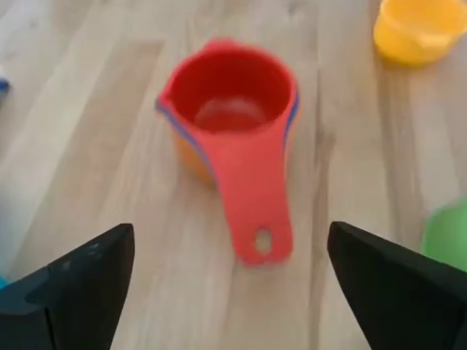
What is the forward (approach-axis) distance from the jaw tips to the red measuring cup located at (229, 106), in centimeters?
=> Looks like 14.7 cm.
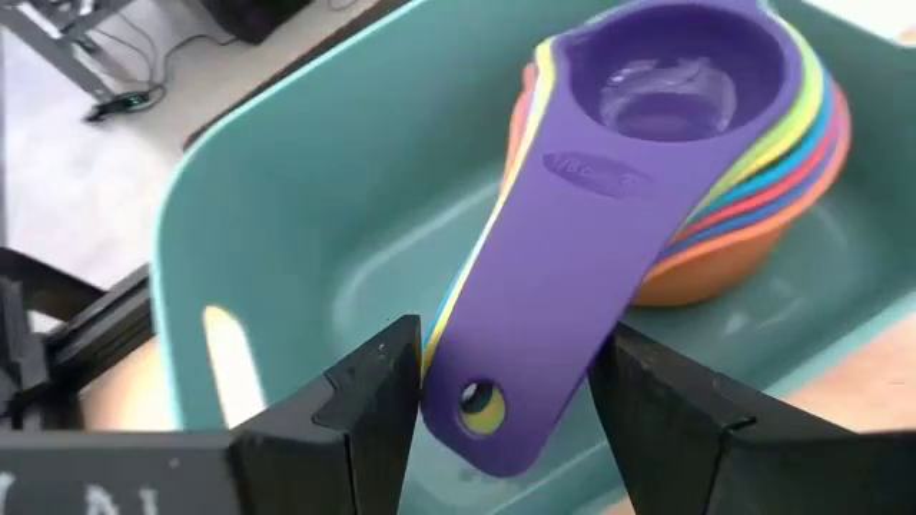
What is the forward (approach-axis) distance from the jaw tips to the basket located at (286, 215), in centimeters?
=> Looks like 8.8 cm.
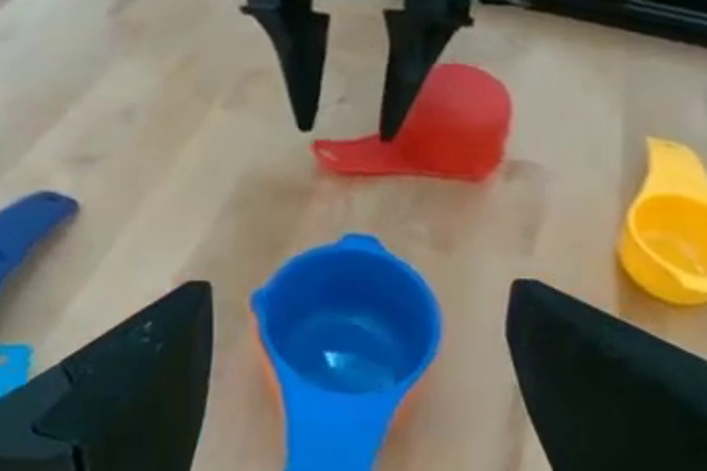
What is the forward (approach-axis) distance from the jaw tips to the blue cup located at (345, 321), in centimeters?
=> Looks like 19.9 cm.
